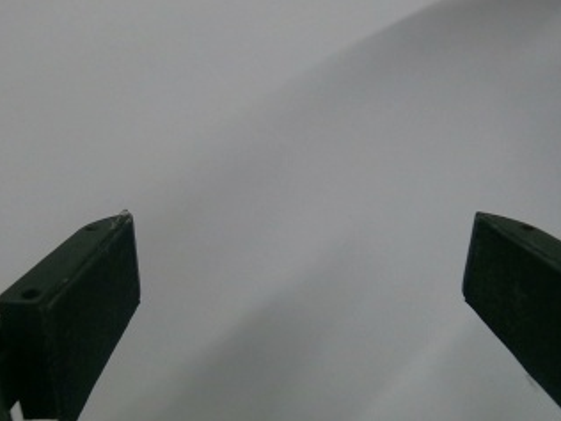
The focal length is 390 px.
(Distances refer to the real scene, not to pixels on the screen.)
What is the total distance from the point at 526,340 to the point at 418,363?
6.2 cm

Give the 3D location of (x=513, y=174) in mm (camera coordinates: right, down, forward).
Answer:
(112, -17, 191)

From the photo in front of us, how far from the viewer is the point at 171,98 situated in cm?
22.6

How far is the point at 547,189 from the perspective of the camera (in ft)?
0.609

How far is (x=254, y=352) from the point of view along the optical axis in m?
0.139

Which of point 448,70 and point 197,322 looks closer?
point 197,322

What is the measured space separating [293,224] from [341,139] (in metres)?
0.061

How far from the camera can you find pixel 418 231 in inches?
6.72

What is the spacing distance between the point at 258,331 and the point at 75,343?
84 mm

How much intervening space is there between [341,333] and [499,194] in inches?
4.05

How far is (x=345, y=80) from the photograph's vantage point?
235 millimetres

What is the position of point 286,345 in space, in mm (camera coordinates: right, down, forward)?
(2, 49, 141)

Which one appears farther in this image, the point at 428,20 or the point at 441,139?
the point at 428,20

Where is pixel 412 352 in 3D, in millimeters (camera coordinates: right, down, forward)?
(47, 51, 140)

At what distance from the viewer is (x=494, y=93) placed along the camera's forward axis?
8.97 inches

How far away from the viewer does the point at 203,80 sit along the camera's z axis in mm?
236

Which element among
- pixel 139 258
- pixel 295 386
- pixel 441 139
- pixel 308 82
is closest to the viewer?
pixel 295 386

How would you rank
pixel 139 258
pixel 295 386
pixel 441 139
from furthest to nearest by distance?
pixel 441 139 → pixel 139 258 → pixel 295 386

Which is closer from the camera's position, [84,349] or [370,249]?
[84,349]

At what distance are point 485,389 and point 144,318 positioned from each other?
0.406ft

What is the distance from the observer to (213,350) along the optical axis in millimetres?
139

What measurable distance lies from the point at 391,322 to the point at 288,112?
12.6cm

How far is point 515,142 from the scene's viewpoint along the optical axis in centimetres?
20.4
